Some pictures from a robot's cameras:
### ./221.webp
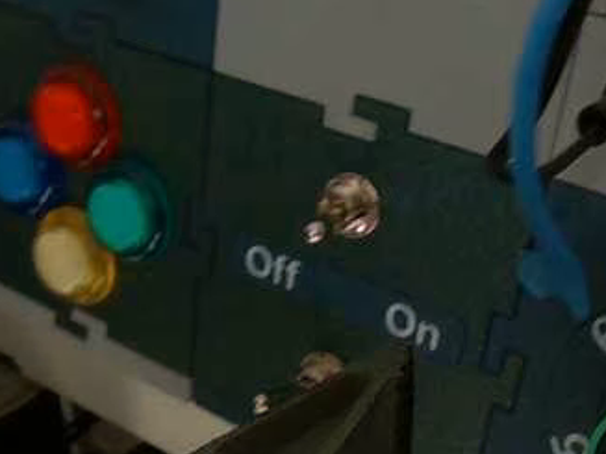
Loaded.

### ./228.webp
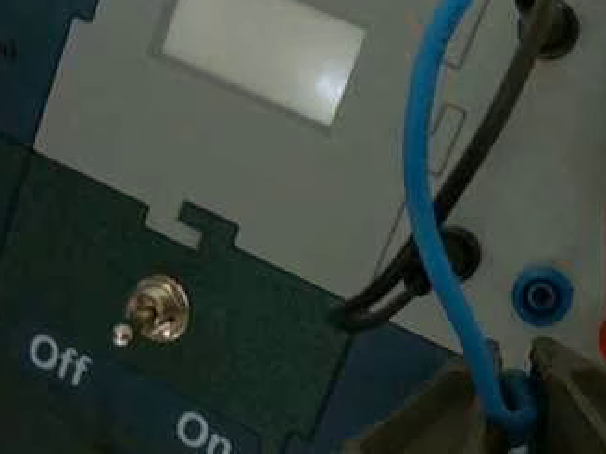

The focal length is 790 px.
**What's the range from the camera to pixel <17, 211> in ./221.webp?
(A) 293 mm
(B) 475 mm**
(A)

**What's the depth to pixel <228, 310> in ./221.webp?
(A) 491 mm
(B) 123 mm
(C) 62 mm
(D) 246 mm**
(D)

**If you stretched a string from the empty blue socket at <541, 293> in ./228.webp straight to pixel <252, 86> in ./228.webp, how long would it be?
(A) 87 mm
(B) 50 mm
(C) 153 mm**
(A)

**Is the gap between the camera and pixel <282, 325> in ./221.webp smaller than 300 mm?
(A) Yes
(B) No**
(A)

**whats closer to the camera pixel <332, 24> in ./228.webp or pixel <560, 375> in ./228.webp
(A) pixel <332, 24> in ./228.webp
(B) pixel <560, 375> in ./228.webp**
(B)

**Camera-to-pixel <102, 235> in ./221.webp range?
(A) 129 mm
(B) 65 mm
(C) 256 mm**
(C)

